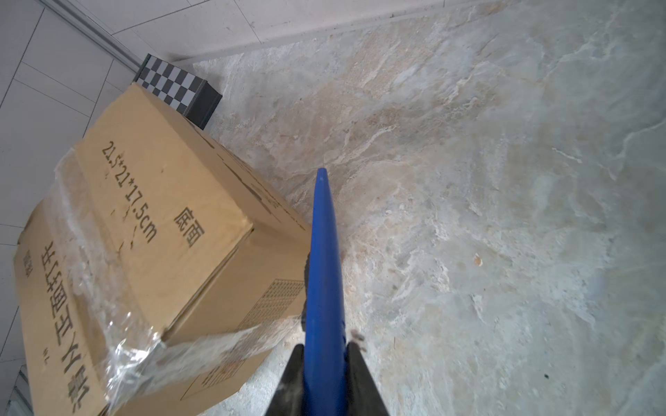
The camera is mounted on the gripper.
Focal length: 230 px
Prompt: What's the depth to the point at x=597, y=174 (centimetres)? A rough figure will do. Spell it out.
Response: Twenty-two centimetres.

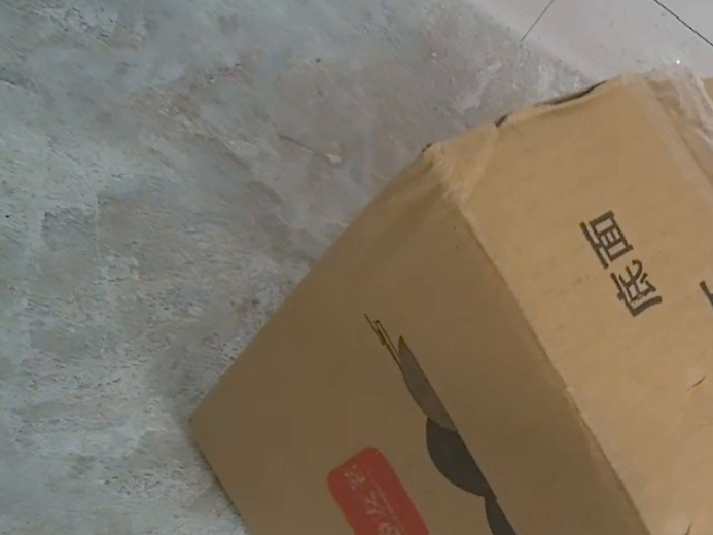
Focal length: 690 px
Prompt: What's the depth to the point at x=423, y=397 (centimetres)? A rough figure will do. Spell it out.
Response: Nineteen centimetres.

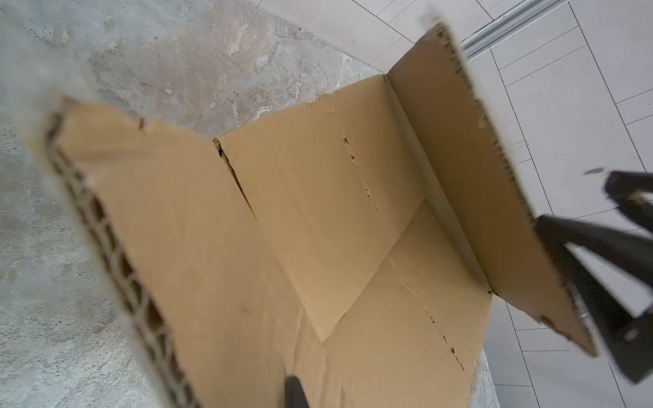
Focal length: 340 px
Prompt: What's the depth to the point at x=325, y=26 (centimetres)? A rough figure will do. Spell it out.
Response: Sixty-three centimetres.

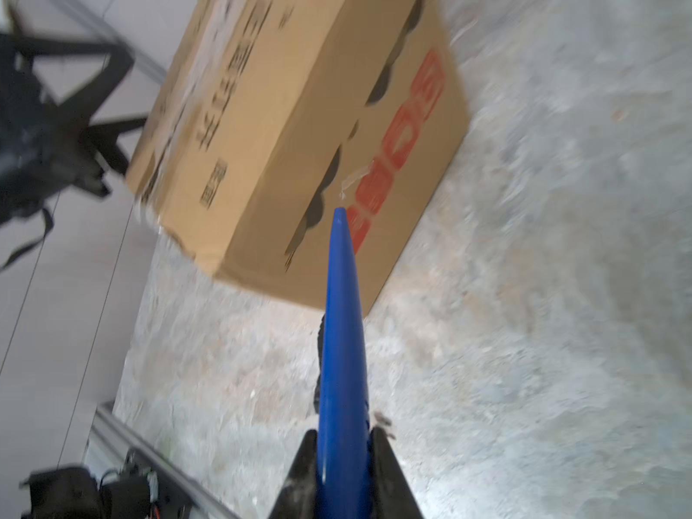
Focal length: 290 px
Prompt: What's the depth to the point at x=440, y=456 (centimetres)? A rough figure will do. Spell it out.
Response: Twenty-three centimetres.

